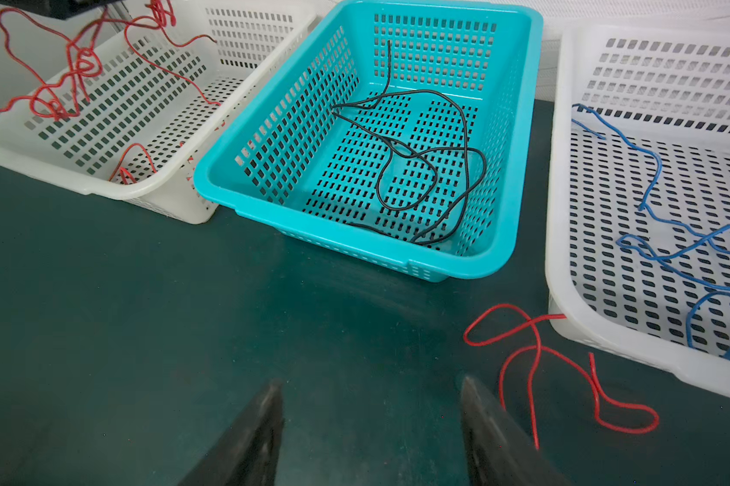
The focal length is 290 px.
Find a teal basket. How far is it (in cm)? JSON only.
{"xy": [292, 166], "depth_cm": 34.5}
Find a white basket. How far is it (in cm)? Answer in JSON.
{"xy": [147, 109], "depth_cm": 44.3}
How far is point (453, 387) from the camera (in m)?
0.240
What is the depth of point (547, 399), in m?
0.229
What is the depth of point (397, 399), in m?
0.239
